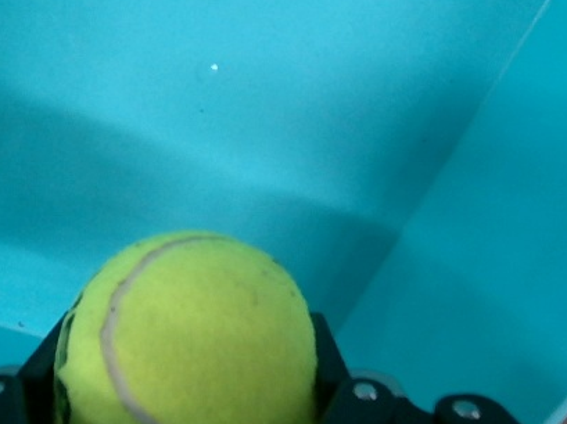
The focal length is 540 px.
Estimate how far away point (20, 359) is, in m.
0.236
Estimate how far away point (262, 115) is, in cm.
21.4
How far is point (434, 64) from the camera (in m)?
0.210
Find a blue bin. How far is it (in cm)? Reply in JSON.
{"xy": [358, 42], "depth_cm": 20.5}
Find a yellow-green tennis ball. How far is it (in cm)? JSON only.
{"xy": [185, 360], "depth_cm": 12.3}
